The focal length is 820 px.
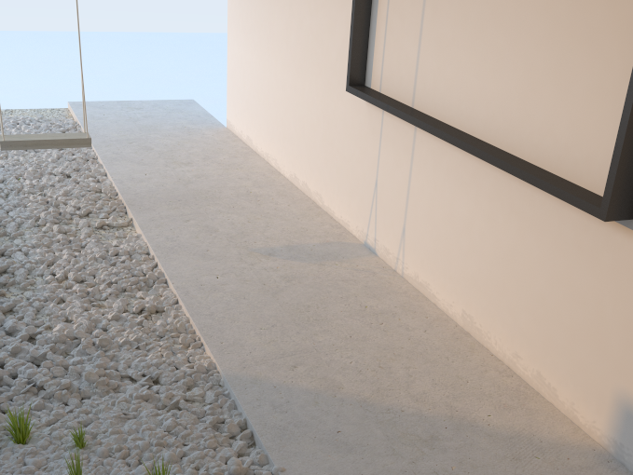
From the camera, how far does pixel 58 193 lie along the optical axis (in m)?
4.92

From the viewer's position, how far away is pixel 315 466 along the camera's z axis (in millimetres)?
2484

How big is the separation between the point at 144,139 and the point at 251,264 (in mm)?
2457

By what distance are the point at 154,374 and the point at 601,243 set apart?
162cm

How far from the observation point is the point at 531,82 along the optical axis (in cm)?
292

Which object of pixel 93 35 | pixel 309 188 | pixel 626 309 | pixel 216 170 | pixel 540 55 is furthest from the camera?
pixel 93 35

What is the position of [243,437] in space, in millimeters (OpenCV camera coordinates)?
(-240, 656, 2654)

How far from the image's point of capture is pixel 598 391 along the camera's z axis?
269 cm

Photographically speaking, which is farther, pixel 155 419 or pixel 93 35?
pixel 93 35

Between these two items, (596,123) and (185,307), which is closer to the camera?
(596,123)

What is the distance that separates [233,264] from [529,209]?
60.3 inches

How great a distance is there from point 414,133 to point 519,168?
3.12 feet

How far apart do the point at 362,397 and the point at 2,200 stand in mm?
2760

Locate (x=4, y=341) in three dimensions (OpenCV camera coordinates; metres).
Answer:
(-1.19, 0.39, 3.11)

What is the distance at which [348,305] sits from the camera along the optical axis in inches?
142

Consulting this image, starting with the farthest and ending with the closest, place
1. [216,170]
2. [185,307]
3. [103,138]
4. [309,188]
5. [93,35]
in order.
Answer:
[93,35]
[103,138]
[216,170]
[309,188]
[185,307]

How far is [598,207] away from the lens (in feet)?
8.23

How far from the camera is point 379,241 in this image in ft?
13.7

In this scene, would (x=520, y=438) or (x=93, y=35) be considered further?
(x=93, y=35)

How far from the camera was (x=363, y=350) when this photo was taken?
322 cm

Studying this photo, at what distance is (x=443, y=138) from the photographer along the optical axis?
10.9 ft

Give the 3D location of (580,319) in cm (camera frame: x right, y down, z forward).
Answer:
(89, 28, 276)

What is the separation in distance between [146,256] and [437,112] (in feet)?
5.20
